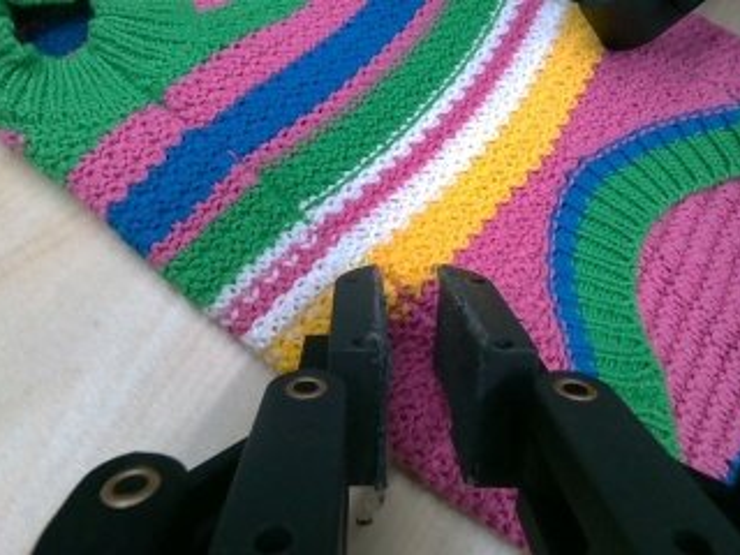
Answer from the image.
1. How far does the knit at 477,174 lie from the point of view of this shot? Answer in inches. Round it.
5in
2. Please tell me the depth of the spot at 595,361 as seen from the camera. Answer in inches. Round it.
4in
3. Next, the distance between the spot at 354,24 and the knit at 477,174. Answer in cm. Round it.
6cm
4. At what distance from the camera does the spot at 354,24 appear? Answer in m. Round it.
0.14m
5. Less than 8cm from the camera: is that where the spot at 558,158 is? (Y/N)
N
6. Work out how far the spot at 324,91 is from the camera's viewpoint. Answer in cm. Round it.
12cm
